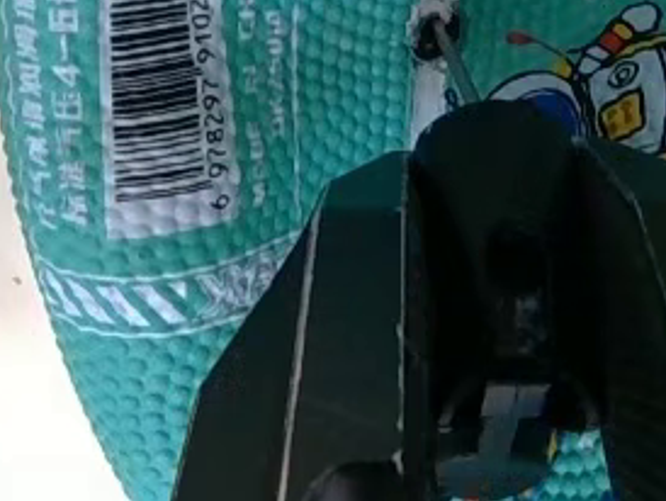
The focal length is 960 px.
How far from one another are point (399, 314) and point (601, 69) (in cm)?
6.1

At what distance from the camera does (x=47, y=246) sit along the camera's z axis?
94mm

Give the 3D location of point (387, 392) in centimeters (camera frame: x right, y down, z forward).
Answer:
(0.4, 0.9, 6.5)

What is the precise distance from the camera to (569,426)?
90 millimetres

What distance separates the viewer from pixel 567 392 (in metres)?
0.085

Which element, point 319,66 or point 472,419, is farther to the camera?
point 319,66

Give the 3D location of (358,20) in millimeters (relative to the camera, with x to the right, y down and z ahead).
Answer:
(3, -28, 111)

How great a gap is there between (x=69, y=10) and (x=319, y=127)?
0.034m

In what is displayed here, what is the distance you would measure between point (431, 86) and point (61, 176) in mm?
49

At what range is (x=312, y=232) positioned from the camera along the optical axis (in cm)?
7.9

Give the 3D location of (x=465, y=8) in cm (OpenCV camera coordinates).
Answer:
(1.7, -3.0, 11.6)

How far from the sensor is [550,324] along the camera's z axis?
0.270ft

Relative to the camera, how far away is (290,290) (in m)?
0.073

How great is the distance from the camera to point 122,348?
98mm

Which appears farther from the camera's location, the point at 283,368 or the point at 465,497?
the point at 465,497

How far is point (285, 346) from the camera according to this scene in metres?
0.069

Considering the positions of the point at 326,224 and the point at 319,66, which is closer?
the point at 326,224

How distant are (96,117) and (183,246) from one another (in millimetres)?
16

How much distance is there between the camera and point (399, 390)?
6.5 centimetres

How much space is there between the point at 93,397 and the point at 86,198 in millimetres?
20
